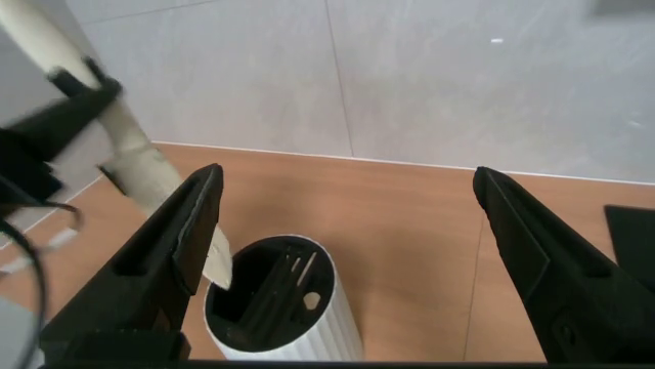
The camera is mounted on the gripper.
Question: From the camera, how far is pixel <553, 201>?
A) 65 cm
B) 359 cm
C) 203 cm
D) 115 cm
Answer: A

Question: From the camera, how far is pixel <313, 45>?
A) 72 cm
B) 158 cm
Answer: A

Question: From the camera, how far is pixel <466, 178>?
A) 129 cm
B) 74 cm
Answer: B

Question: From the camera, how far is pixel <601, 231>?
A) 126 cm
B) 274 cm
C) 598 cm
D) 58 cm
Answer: D

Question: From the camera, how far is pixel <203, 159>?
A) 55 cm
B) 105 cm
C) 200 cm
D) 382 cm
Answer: B

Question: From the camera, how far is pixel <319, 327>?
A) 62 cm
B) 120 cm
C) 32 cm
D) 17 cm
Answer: C

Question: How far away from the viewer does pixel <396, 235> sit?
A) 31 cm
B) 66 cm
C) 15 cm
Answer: B

